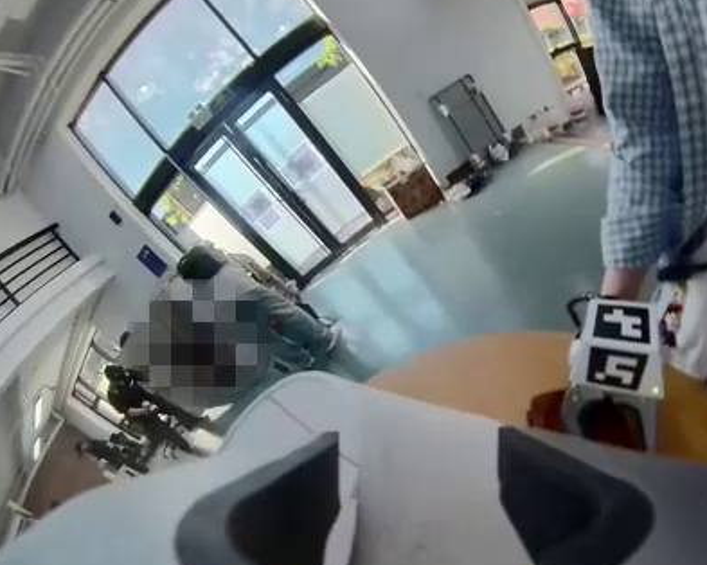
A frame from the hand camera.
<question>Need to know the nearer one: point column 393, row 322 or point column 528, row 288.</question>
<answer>point column 528, row 288</answer>
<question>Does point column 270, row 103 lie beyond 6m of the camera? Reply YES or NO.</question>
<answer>NO</answer>
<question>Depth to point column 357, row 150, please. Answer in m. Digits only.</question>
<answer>3.20</answer>
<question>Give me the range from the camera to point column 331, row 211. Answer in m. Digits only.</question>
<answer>3.53</answer>
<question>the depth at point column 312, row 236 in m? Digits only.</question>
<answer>3.65</answer>
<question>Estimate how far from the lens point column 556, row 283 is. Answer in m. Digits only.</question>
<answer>1.19</answer>
